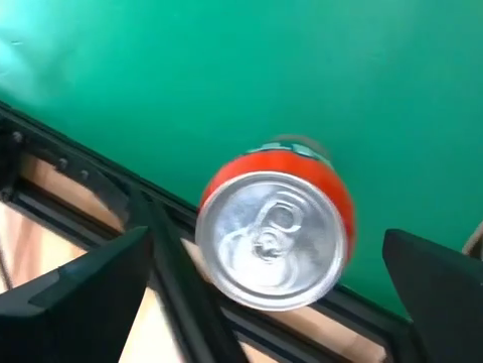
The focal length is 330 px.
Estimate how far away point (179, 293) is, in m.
0.186
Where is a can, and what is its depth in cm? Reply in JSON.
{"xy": [275, 222], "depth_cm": 11.7}
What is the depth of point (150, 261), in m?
0.105
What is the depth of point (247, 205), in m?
0.118
